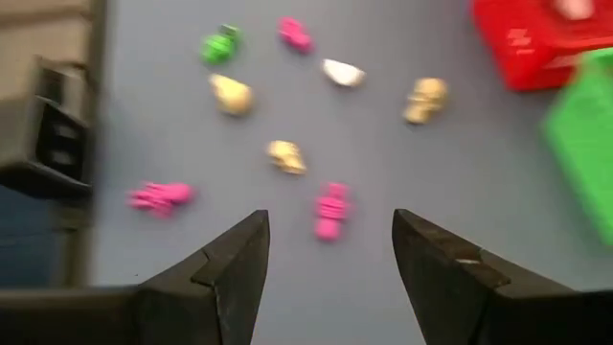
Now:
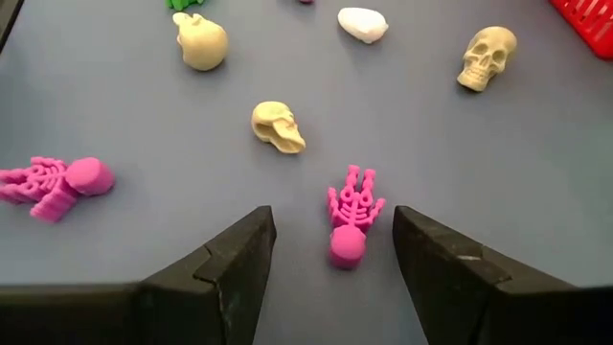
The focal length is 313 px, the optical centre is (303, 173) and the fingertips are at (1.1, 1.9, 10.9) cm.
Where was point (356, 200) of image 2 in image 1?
[333, 204]
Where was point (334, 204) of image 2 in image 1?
[321, 207]
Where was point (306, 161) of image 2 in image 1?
[305, 178]
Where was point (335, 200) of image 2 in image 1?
[321, 205]
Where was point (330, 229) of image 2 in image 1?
[318, 222]
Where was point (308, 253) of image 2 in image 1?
[306, 235]
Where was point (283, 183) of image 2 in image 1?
[290, 194]
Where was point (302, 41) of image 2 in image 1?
[301, 88]
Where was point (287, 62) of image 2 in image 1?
[292, 106]
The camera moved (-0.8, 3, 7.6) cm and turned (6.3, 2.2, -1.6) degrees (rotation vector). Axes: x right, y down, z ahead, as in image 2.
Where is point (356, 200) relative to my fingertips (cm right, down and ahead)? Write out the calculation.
Same point in image 1: (333, 204)
Lens distortion: small
Corrected for the turn = (333, 204) rotated by (-6.3, -2.2, 1.6) degrees = (320, 240)
Disparity in y = 240 - 200 = 40 px
Pixels from centre = 240 - 173 = 67 px
Depth = (focal length * move down - pixels from centre * move ahead) / disparity = (313 * 3 - 67 * 7.6) / 40 = (939 - 509.2) / 40 = 429.8 / 40 = 10.7 cm
Right of the camera = (x - centre x) * depth / focal length = (356 - 303) * 10.7 / 313 = 1.8 cm
Down from the camera = (y - centre y) * depth / focal length = (200 - 173) * 10.7 / 313 = 0.9 cm
From the fingertips = (right, down, depth) - fingertips = (1.8, 0.9, 10.7) - (1.1, 1.9, 10.9) = (0.7, -1.0, -0.2) cm
Would closing now pinch that exact spot? yes
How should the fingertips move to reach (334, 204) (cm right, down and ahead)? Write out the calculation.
Same point in image 1: (321, 207)
Lens distortion: small
Corrected for the turn = (321, 207) rotated by (-6.3, -2.2, 1.6) degrees = (308, 243)
Disparity in y = 243 - 204 = 39 px
Pixels from centre = 243 - 173 = 70 px
Depth = (focal length * move down - pixels from centre * move ahead) / disparity = (313 * 3 - 70 * 7.6) / 39 = (939 - 532) / 39 = 407 / 39 = 10.4 cm
Right of the camera = (x - centre x) * depth / focal length = (334 - 303) * 10.4 / 313 = 1.0 cm
Down from the camera = (y - centre y) * depth / focal length = (204 - 173) * 10.4 / 313 = 1.0 cm
From the fingertips = (right, down, depth) - fingertips = (1.0, 1.0, 10.4) - (1.1, 1.9, 10.9) = (-0.1, -0.9, -0.5) cm
Would closing now pinch that exact spot? yes
